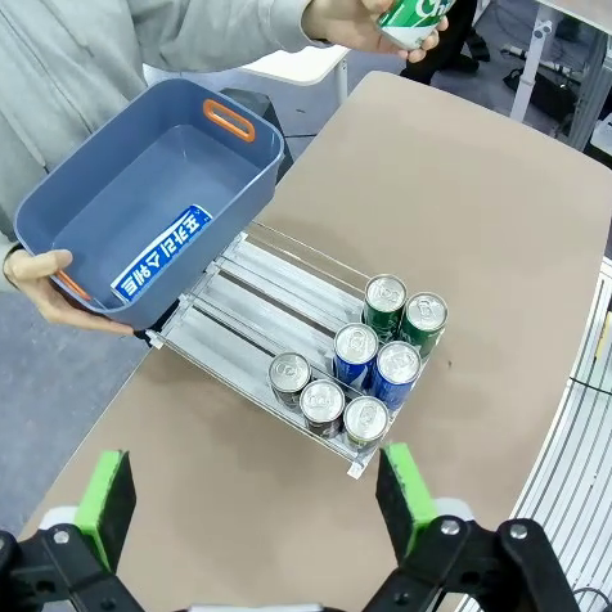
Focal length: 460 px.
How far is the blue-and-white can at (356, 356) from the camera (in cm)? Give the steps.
Real span ≈ 4.8 cm
Edge pixels: (334, 349), (373, 361)
Apparent span = √((373 - 334)² + (361 - 349)²) = 41 px
Distance = focal length × real span / apparent span = 460 × 4.8 / 41 = 53.9 cm
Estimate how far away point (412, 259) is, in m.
0.717
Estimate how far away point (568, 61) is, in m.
2.053
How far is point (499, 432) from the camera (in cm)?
58.2
